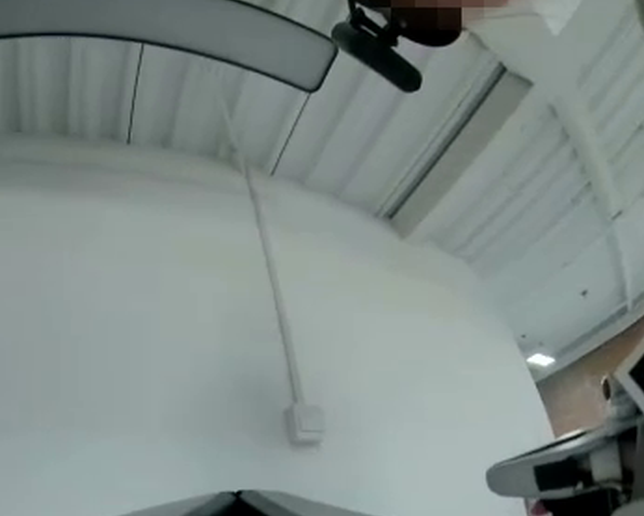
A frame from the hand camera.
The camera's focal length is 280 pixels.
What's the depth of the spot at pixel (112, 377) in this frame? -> about 39.2cm
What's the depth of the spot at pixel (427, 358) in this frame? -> about 104.6cm
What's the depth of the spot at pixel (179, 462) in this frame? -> about 35.5cm
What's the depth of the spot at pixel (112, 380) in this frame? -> about 38.6cm
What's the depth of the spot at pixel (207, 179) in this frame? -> about 110.6cm
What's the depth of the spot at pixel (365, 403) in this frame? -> about 71.8cm
